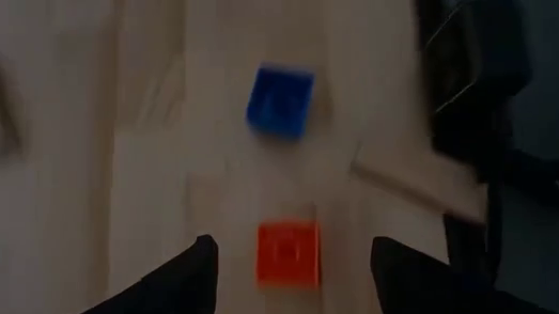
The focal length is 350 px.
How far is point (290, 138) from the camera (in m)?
0.21
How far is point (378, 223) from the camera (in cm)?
19.9
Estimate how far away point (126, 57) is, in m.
0.23
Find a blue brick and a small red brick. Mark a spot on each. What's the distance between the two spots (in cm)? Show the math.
Blue brick: pixel (281, 100), depth: about 19.4 cm
Small red brick: pixel (288, 254), depth: about 17.7 cm
Difference in the image plane: about 8.3 cm
Depth difference = 19.4 - 17.7 = 1.7 cm
Straight-line distance = sqrt(difference in the image plane^2 + depth difference^2) = sqrt(8.3^2 + 1.7^2) = 8.5 cm
